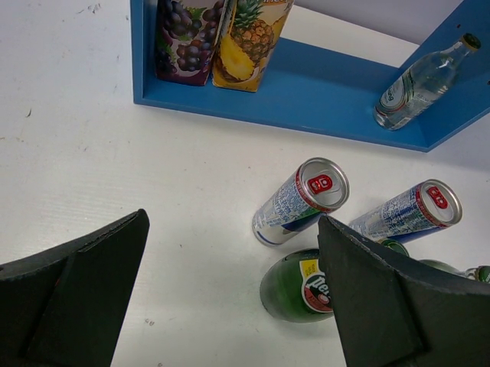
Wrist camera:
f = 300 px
Measured from the fingertips, the pineapple juice carton located at [253, 22] is 286 mm away.
Centering the tool tip on the can located at [315, 190] calls for a sideways translation of 69 mm right.
Along the gripper's pointing direction, the grape juice carton located at [187, 23] lies ahead of the fingertips by 270 mm.
The sideways correction needed to align the end effector with the grape juice carton located at [187, 23] is 60 mm left.
